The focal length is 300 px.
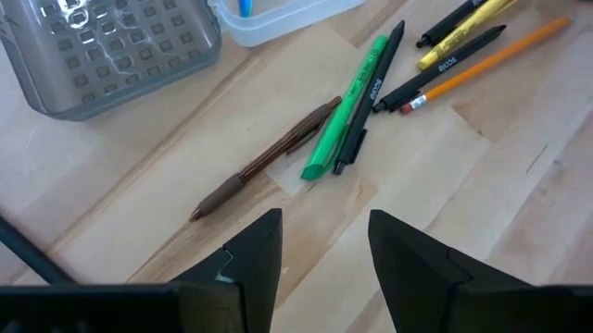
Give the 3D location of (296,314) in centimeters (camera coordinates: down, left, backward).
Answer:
(10.0, 0.1, -20.6)

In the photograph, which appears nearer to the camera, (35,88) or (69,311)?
(69,311)

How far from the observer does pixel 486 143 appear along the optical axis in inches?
9.57

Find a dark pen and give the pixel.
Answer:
(372, 92)

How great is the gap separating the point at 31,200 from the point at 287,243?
183mm

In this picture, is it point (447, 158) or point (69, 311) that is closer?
point (69, 311)

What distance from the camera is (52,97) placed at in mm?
224

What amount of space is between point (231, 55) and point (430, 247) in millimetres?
220

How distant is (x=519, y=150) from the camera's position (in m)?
0.244

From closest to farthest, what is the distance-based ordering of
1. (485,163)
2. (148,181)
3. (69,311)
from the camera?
(69,311) → (148,181) → (485,163)

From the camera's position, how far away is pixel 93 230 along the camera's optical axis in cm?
20.8

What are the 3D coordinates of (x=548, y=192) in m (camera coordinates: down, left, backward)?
(0.019, -0.201, -0.238)

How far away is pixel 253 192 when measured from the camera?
0.221m

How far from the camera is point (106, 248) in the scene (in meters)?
0.206

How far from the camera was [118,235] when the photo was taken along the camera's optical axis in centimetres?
20.8

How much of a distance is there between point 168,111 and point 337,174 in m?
0.138

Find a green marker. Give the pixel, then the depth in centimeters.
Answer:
(347, 105), 23.3 centimeters

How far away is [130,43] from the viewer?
0.237m

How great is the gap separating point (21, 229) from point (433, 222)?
29.3cm

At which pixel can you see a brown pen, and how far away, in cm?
(269, 158), 22.6 cm
